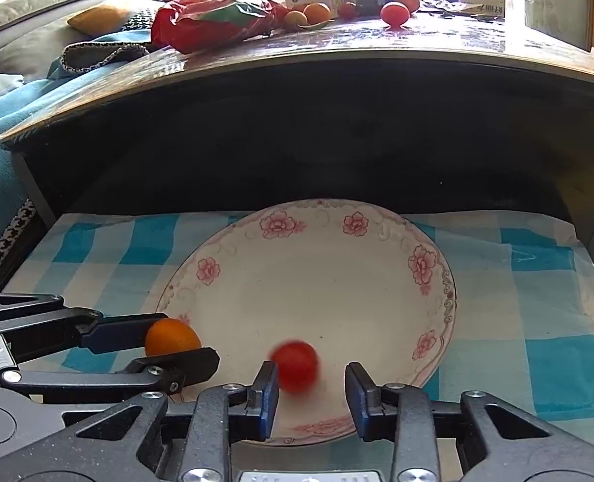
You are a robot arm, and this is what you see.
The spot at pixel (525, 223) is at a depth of 246 mm.
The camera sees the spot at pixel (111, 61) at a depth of 593 mm.
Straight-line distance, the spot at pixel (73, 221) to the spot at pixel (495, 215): 443 mm.
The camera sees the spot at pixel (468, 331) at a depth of 197 mm.
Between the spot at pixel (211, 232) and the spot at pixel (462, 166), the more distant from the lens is the spot at pixel (211, 232).
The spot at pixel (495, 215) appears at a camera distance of 258 mm.
